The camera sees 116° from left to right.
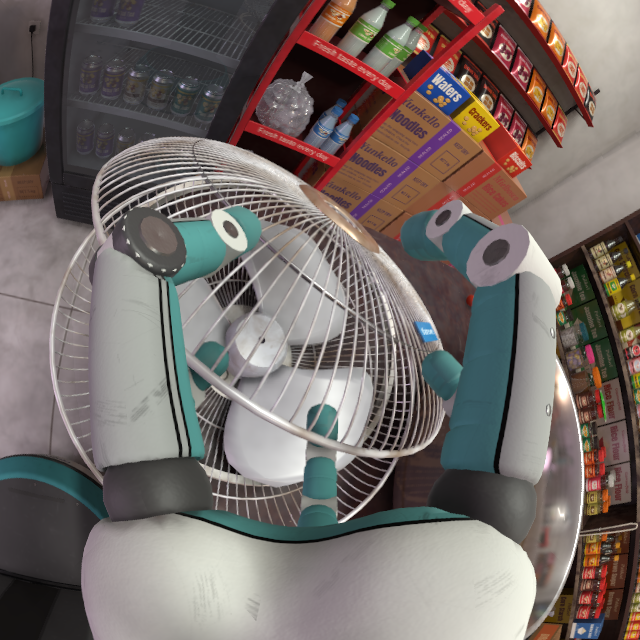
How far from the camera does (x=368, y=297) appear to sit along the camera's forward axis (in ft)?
1.754

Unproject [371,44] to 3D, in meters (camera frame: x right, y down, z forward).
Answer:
(0.179, -0.957, 0.790)

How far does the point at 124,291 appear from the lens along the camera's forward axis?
0.048m

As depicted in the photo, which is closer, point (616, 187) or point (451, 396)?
point (451, 396)

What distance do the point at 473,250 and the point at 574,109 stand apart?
7.988 ft

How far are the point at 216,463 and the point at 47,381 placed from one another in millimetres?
909

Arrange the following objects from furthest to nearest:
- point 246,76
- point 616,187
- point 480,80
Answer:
point 616,187
point 480,80
point 246,76

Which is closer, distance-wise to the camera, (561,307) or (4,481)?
(4,481)

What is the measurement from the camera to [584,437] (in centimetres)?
127.7

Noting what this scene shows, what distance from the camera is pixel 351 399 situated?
36.9 centimetres

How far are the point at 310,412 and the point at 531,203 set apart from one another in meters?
2.860

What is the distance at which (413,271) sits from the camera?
25.31 inches

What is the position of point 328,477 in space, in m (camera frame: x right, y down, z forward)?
(0.004, 0.081, 0.148)

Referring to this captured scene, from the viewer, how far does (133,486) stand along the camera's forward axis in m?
0.035

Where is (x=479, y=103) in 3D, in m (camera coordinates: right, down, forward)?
(0.581, -0.789, 0.855)

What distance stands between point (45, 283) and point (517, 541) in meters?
1.324

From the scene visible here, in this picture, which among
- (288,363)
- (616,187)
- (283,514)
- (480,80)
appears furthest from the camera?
(616,187)

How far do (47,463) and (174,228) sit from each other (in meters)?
0.920

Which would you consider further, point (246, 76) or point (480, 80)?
point (480, 80)

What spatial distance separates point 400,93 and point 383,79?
7.0 cm

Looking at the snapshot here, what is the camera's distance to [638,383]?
1045mm

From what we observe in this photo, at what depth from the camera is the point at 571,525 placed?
43.9 cm

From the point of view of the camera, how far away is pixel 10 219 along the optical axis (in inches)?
31.17
